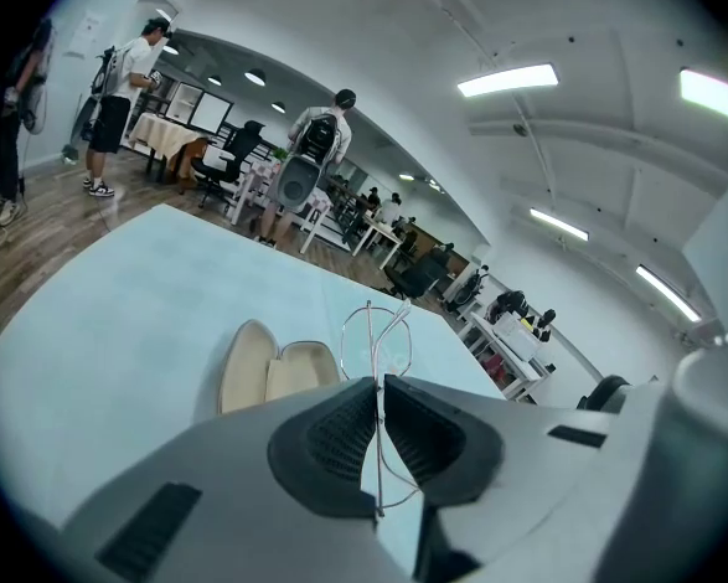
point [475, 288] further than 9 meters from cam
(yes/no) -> no
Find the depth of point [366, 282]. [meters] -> 2.75 meters
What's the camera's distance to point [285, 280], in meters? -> 0.44 meters
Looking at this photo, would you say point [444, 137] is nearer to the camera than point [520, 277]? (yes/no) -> yes
